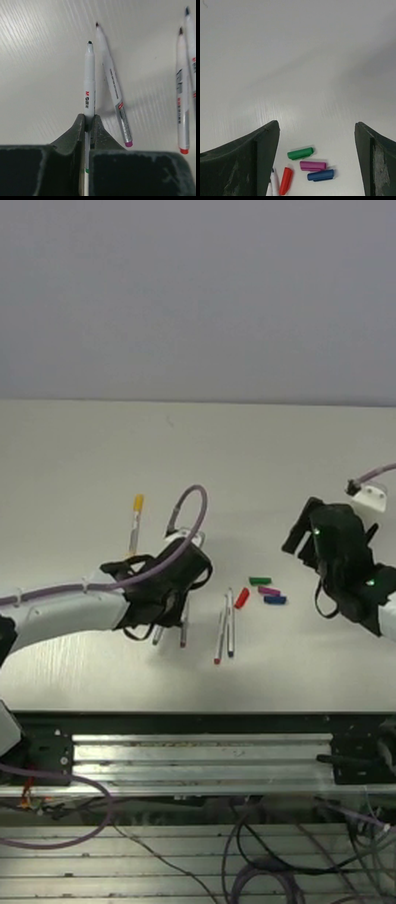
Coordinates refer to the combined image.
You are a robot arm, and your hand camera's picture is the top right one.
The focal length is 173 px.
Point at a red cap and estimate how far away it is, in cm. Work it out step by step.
Position in the image: (285, 180)
Edge pixels: (282, 195), (289, 168)
Span in the image = sqrt((289 - 282)**2 + (195 - 168)**2) = 28 px
Physical span ~ 4.3 cm
Depth = focal length * physical span / span in the image = 173 * 4.3 / 28 = 26.6 cm
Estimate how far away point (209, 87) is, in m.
0.363
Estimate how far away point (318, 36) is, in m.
0.308
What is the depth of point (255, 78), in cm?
33.2
